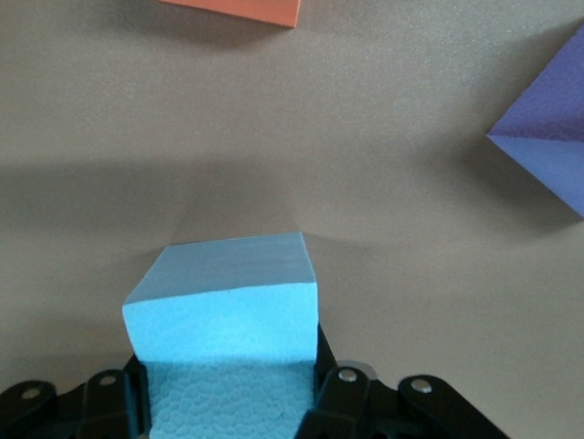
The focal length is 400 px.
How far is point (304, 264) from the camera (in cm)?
13.3
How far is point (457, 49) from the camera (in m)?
0.158
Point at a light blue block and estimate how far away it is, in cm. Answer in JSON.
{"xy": [221, 315], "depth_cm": 11.8}
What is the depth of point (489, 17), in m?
0.155
